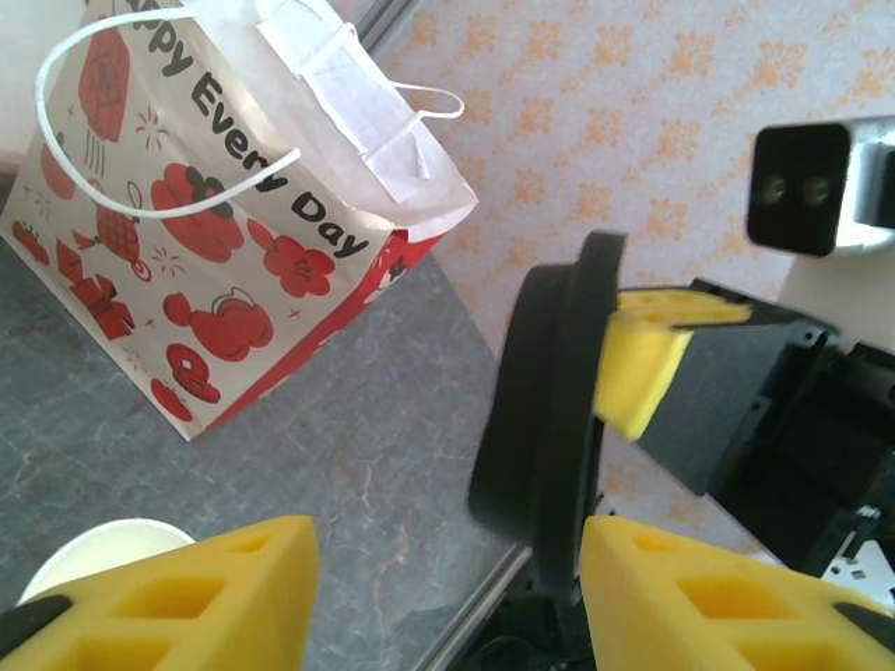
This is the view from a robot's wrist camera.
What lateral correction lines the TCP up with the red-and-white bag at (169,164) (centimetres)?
Left by 14.5 centimetres
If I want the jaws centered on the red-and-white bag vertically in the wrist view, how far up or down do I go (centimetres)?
Up by 2.9 centimetres
